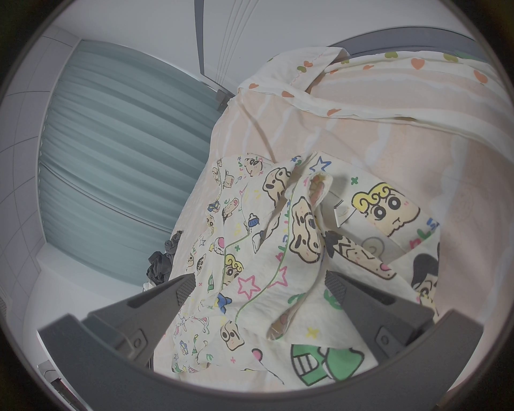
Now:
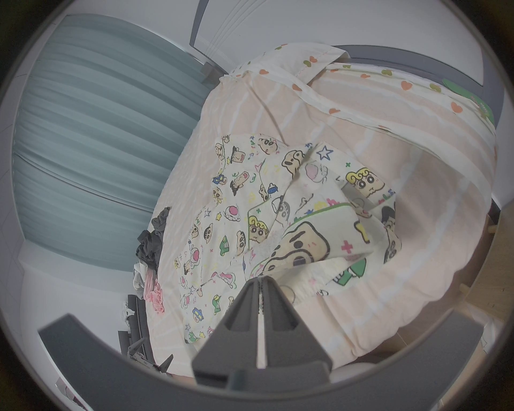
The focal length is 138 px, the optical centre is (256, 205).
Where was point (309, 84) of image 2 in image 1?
[307, 91]
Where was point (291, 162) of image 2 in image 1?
[272, 185]
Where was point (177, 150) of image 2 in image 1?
[195, 174]
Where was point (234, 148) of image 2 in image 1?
[226, 171]
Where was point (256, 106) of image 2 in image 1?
[246, 122]
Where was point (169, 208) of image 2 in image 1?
[181, 232]
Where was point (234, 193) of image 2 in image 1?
[223, 223]
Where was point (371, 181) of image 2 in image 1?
[395, 205]
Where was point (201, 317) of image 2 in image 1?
[186, 351]
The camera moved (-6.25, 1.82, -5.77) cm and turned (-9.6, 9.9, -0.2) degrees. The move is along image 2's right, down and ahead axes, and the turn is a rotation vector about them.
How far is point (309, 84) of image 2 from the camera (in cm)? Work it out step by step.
Same point in image 1: (307, 91)
Lens distortion: too large to triangulate
Estimated depth ≈ 27.9 cm
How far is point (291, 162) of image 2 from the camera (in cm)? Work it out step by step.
Same point in image 1: (272, 185)
Lens distortion: small
Corrected for the turn = (272, 185) rotated by (9.6, -9.9, 0.2) degrees = (248, 161)
Shift in x = 248 - 291 = -43 px
Pixels from centre = 248 - 256 = -8 px
Depth = (focal length * move right - pixels from centre * move ahead) / shift = (138 * (-6.25) - (-8) * (-5.77)) / (-43) = (-862.5 - 46.16) / (-43) = -908.66 / (-43) = 21.1 cm
